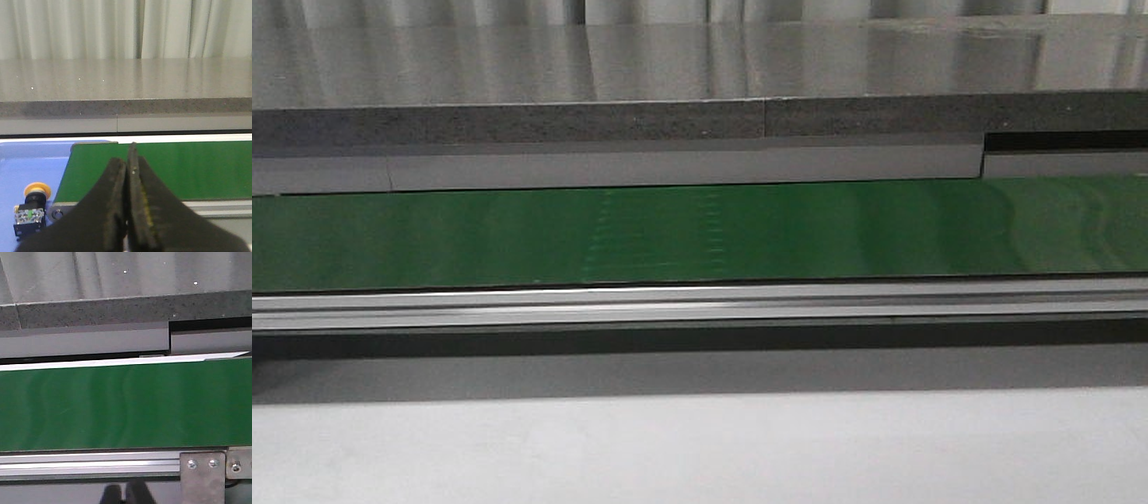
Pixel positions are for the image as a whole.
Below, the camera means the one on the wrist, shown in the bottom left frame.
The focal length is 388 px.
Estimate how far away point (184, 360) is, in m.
0.568
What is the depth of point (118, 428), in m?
0.317
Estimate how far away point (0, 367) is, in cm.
59.3
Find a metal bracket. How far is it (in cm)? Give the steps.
Location: (203, 485)
Edges: (180, 486), (225, 486)
Size in pixels = 225 - 180 = 45 px
Actual size ≈ 3.3 cm
Depth = focal length · actual size / size in pixels = 388 · 3.3 / 45 = 28.5 cm
